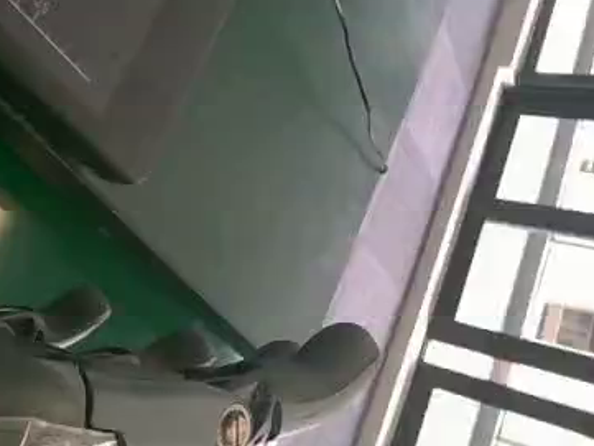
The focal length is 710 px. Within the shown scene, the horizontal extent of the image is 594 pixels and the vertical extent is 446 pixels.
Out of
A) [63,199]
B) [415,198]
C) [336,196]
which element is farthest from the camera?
[415,198]

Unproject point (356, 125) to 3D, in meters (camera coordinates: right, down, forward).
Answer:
(0.041, -0.071, 0.526)

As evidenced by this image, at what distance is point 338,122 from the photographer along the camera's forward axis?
50.1 cm

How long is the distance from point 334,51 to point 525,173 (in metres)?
2.01

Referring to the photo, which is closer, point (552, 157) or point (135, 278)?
point (135, 278)

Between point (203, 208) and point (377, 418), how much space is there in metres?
1.72

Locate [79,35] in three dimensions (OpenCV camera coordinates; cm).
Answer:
(-8.2, -7.1, 25.5)

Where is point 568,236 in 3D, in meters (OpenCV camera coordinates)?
(0.795, 0.032, 2.269)

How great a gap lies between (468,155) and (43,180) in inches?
74.07

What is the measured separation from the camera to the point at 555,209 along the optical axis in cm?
229.1

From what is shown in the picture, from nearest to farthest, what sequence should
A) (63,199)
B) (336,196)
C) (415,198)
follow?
(63,199) < (336,196) < (415,198)

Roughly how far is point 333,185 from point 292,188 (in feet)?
0.19

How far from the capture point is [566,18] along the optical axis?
8.233ft

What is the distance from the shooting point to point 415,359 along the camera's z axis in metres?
2.09

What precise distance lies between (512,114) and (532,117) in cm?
8.9

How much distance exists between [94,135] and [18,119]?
34mm

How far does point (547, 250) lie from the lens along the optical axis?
2.30m

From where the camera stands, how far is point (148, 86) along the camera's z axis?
0.966ft

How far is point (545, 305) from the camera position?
226.5 centimetres

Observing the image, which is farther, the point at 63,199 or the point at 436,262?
the point at 436,262

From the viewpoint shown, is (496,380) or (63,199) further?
(496,380)

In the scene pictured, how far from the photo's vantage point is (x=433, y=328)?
2.25 meters

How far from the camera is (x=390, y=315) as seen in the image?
6.467 feet
